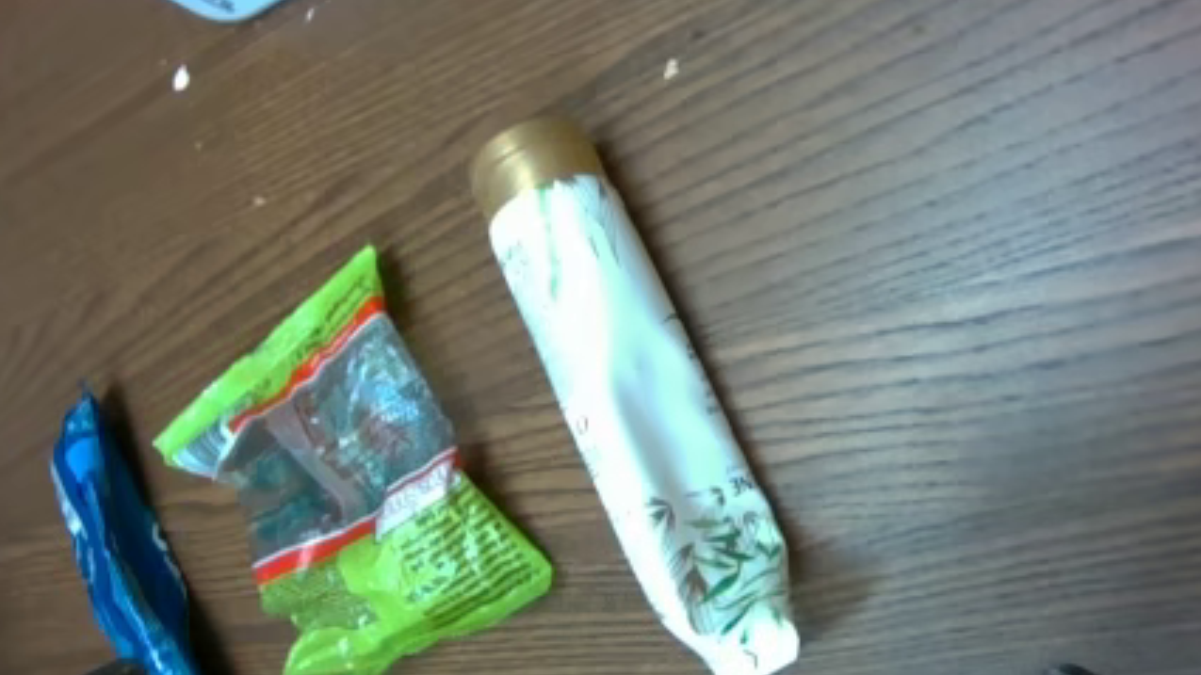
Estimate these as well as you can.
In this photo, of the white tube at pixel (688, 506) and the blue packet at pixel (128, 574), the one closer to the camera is the white tube.
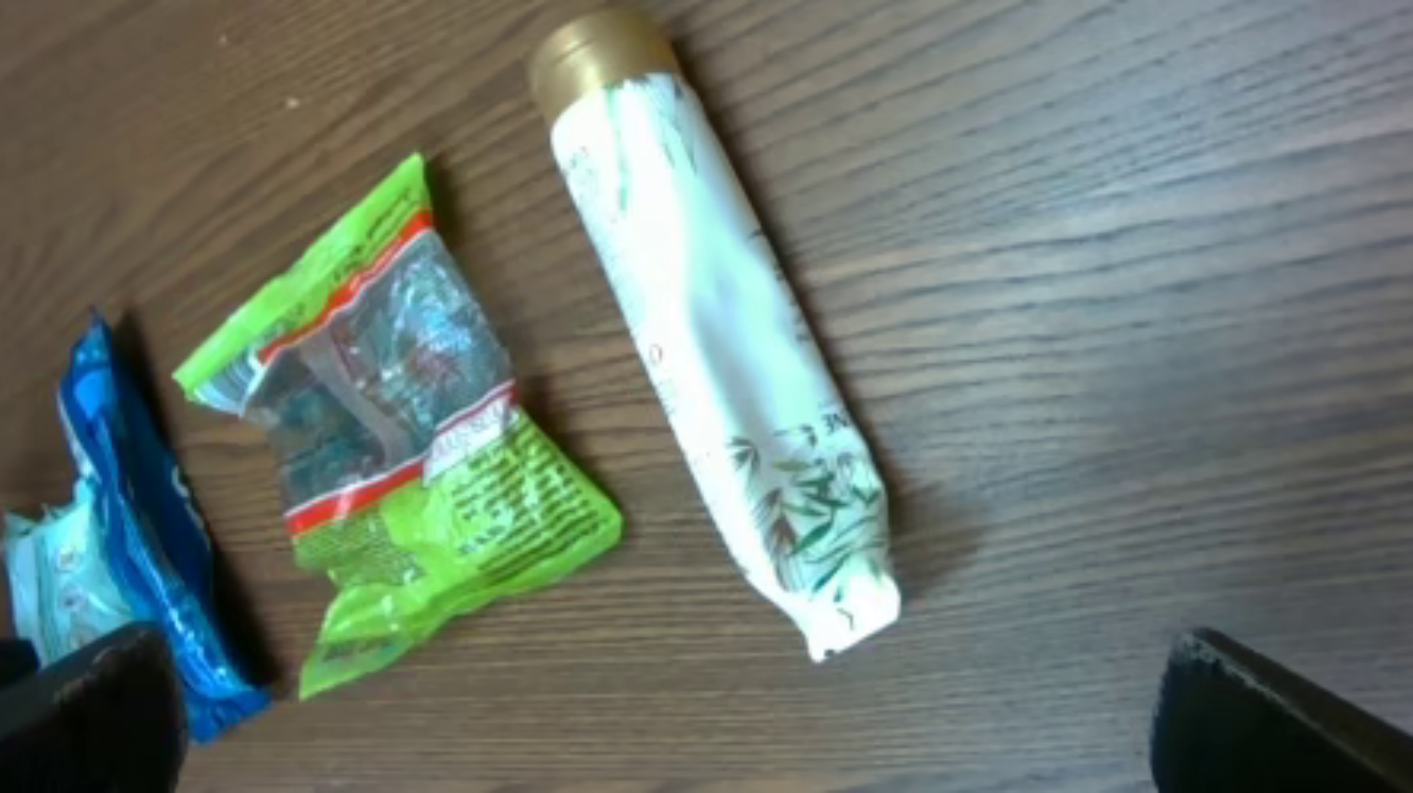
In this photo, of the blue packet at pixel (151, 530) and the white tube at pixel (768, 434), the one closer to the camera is the white tube.
